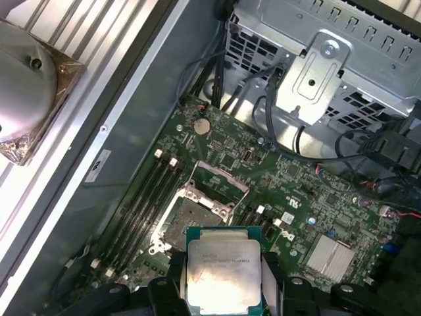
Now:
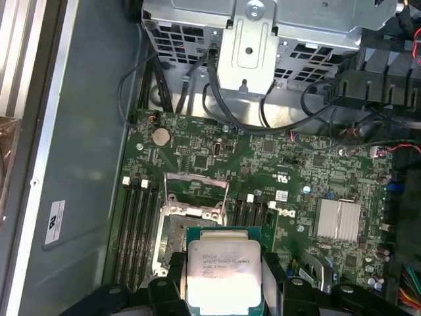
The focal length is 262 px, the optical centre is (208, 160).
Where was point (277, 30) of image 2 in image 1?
[343, 74]
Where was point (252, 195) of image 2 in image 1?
[262, 208]
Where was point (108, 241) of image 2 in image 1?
[121, 199]
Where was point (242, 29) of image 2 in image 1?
[312, 61]
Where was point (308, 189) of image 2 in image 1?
[313, 221]
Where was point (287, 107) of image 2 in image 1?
[321, 142]
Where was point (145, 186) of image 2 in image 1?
[173, 164]
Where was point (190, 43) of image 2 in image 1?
[260, 55]
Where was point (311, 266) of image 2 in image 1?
hidden
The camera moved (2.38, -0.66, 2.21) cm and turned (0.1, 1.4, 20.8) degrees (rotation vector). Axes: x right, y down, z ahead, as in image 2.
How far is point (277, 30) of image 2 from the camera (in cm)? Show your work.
In image 1: (343, 74)
Lens distortion: small
With the camera's turn undone = (343, 74) rotated by (-0.1, -1.4, -20.8) degrees = (296, 35)
Shift in x = 296 - 277 = 19 px
Pixels from centre = 296 - 208 = 88 px
Depth = (focal length * move right - pixels from centre * move ahead) / shift = (262 * 2.38 - 88 * 2.21) / 19 = (623.56 - 194.48) / 19 = 429.08 / 19 = 22.6 cm
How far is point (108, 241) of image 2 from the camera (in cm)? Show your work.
In image 1: (121, 199)
Lens distortion: small
With the camera's turn undone = (121, 199) rotated by (-0.1, -1.4, -20.8) degrees = (134, 229)
Shift in x = 134 - 108 = 26 px
Pixels from centre = 134 - 208 = -74 px
Depth = (focal length * move right - pixels from centre * move ahead) / shift = (262 * 2.38 - (-74) * 2.21) / 26 = (623.56 - (-163.54)) / 26 = 787.1 / 26 = 30.3 cm
